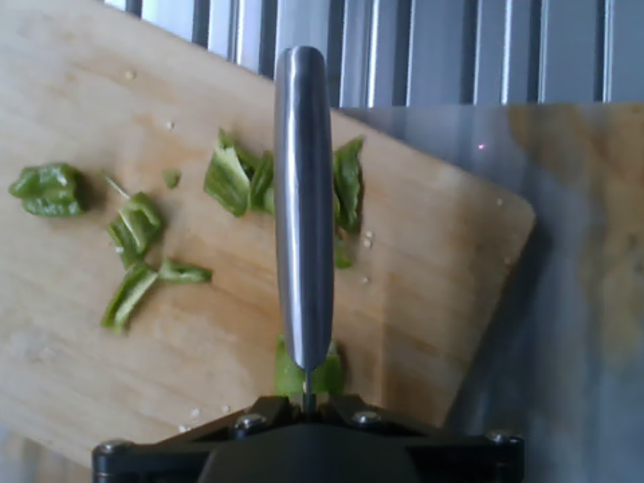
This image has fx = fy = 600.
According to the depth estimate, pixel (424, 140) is 35.8 cm from the camera.
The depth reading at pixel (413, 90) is 36.1 cm.
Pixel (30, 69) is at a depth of 33.8 cm.
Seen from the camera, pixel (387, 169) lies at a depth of 33.9 cm.
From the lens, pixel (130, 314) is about 33.3 cm away.
